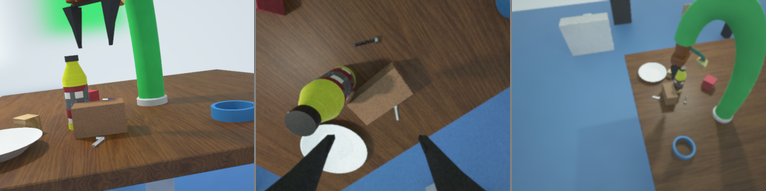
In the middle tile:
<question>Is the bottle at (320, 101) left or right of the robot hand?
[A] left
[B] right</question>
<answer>[A]</answer>
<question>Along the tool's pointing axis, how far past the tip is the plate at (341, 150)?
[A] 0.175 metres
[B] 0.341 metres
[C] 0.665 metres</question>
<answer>[A]</answer>
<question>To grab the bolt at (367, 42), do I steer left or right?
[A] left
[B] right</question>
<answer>[A]</answer>
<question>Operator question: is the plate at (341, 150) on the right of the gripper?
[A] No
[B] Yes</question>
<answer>[A]</answer>
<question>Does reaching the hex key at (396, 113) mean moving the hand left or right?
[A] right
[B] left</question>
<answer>[A]</answer>
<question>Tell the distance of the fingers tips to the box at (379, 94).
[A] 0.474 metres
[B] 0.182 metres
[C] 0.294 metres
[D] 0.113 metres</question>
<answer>[D]</answer>
